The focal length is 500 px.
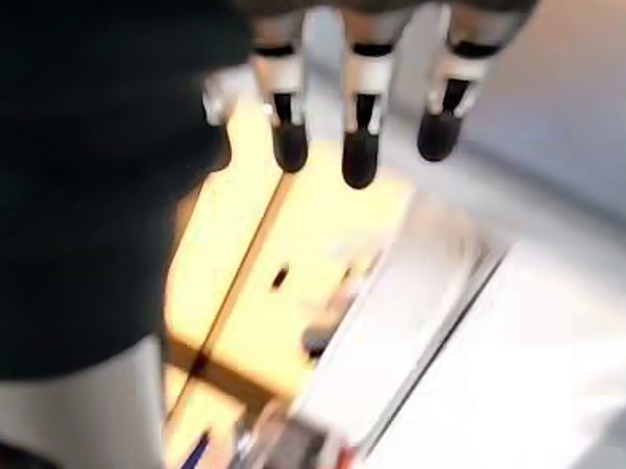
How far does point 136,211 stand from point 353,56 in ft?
0.244

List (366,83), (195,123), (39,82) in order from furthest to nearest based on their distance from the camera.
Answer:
1. (366,83)
2. (195,123)
3. (39,82)

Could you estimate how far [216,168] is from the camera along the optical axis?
0.090 meters

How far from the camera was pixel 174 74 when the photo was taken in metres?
0.066

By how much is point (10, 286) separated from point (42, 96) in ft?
0.104

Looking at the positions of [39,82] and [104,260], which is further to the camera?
[104,260]

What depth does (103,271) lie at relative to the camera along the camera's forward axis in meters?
0.080

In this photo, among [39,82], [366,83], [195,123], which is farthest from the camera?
[366,83]

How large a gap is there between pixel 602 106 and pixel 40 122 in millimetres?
303

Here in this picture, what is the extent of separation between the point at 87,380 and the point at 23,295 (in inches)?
0.78

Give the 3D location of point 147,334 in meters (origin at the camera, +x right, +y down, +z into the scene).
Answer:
(-0.032, 0.019, 0.093)

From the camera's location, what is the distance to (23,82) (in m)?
0.058

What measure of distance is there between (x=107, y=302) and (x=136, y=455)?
5.2 centimetres

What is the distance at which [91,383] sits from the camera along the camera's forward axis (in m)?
0.088

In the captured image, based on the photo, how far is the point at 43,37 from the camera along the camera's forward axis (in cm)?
5.2

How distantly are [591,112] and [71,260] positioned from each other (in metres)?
0.297

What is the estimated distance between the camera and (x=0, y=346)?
76 mm

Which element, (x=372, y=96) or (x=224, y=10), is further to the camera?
(x=372, y=96)

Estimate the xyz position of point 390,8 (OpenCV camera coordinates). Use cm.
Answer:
(1.2, -3.5, 8.4)

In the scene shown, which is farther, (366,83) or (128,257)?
(366,83)

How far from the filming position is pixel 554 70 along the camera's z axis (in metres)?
0.291

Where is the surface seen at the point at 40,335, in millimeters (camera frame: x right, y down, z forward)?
(-44, 16, 78)

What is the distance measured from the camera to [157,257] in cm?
8.5
